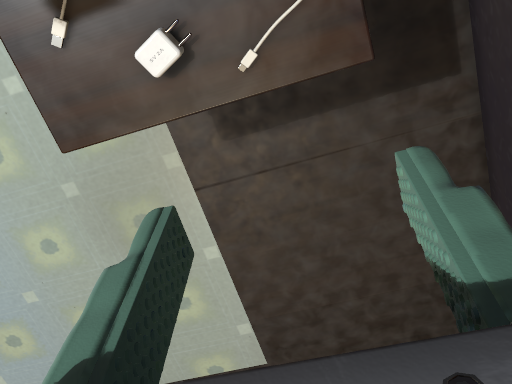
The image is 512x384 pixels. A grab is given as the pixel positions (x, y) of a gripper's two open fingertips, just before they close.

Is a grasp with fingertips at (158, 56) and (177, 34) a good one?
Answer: No

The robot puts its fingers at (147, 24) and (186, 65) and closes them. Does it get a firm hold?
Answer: Yes

